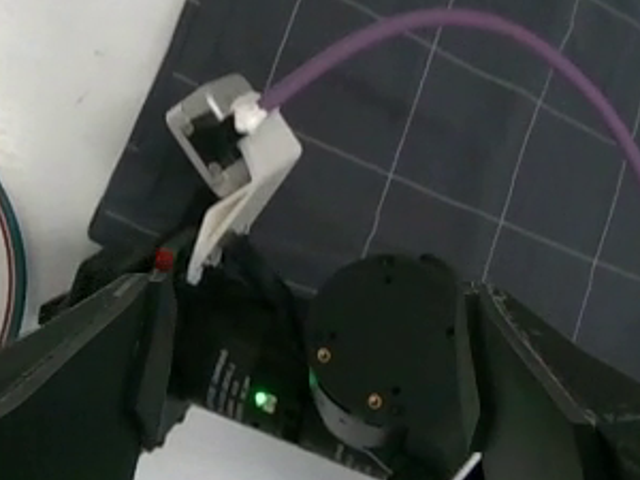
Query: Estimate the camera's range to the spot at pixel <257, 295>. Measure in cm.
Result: 35.4 cm.
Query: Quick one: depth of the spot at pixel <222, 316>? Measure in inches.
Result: It's about 13.5 in away.
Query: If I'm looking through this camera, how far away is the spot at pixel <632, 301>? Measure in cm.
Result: Estimated at 64.0 cm.
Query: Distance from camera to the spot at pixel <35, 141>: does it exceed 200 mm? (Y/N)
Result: Y
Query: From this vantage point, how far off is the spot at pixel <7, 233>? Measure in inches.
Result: The spot at pixel <7, 233> sits about 16.7 in away.
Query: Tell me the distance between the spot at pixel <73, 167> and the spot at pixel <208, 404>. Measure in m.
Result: That's roughly 0.162 m.
